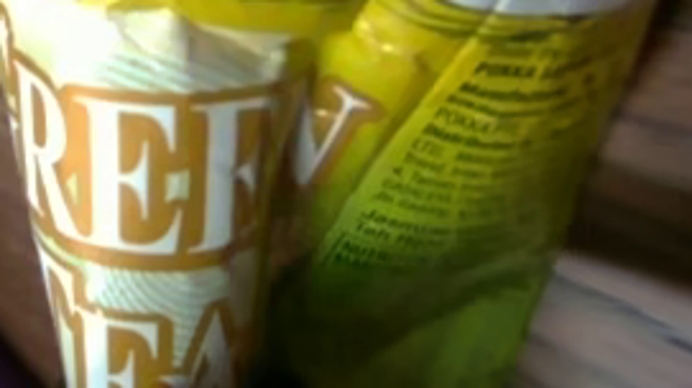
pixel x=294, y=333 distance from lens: 0.090 m.
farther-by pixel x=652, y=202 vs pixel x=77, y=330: 0.023 m.
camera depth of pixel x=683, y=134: 0.091 m.
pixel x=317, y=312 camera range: 0.089 m.
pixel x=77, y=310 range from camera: 0.072 m.
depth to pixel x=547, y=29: 0.071 m.
